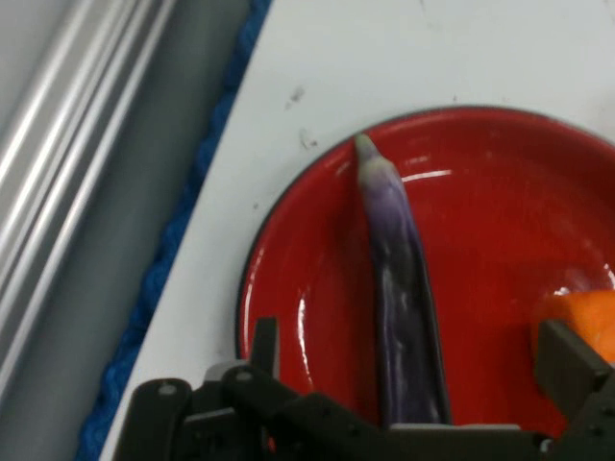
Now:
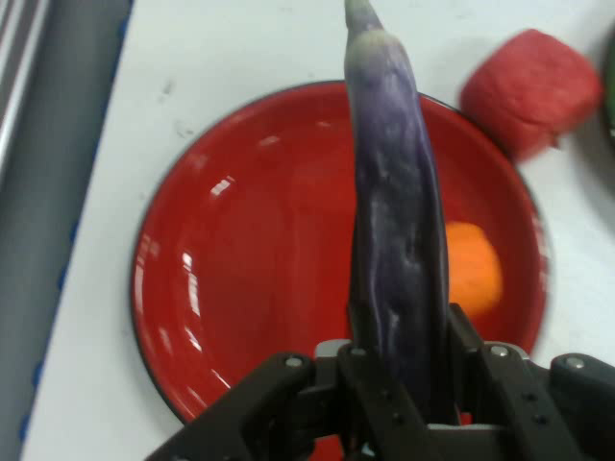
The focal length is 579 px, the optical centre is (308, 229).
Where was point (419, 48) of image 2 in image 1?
[580, 84]
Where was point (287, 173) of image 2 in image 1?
[416, 202]
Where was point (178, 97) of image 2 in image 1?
[305, 106]
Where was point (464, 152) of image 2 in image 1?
out of view
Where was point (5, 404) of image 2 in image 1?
[72, 396]
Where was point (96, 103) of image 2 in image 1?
[204, 101]
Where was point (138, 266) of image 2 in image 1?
[249, 283]
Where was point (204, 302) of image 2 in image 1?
[309, 330]
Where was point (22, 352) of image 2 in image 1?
[96, 344]
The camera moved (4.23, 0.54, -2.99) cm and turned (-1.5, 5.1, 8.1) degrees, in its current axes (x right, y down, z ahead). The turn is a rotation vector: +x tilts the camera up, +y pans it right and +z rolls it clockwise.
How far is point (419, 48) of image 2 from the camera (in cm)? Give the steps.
In image 1: (580, 84)
Lens distortion: small
Without the rotation = (580, 84) rotated by (1.5, -5.1, -8.1) degrees = (498, 41)
Shift in x = 498 - 419 = 79 px
Pixels from centre = 498 - 308 = 190 px
Depth = (focal length * move right - pixels from centre * move ahead) / shift = (579 * 4.23 - 190 * (-2.99)) / 79 = (2449.17 - (-568.1)) / 79 = 3017.27 / 79 = 38.2 cm
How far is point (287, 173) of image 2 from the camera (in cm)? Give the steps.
In image 1: (416, 202)
Lens distortion: small
Without the rotation = (416, 202) rotated by (1.5, -5.1, -8.1) degrees = (358, 176)
Shift in x = 358 - 287 = 71 px
Pixels from centre = 358 - 308 = 50 px
Depth = (focal length * move right - pixels from centre * move ahead) / shift = (579 * 4.23 - 50 * (-2.99)) / 71 = (2449.17 - (-149.5)) / 71 = 2598.67 / 71 = 36.6 cm
